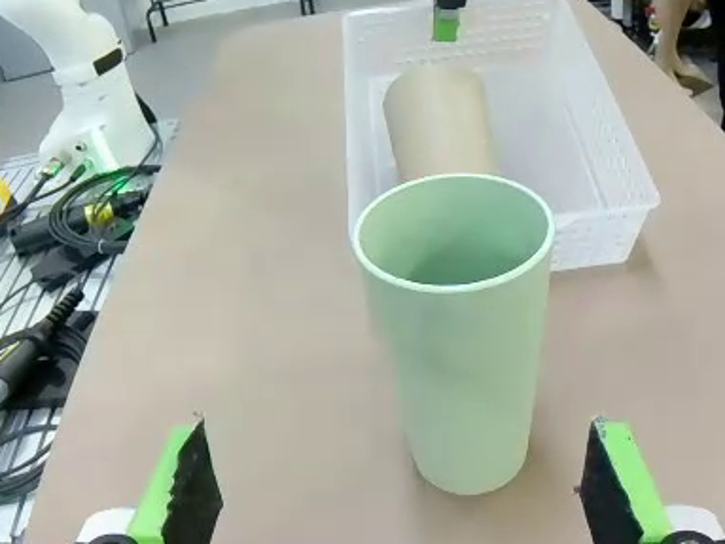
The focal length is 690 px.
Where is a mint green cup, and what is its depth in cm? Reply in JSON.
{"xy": [453, 247], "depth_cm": 33.8}
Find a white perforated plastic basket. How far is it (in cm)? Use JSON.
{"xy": [566, 143], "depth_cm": 62.7}
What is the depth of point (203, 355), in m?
0.476
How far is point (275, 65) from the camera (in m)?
0.923
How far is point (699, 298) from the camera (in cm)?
46.1
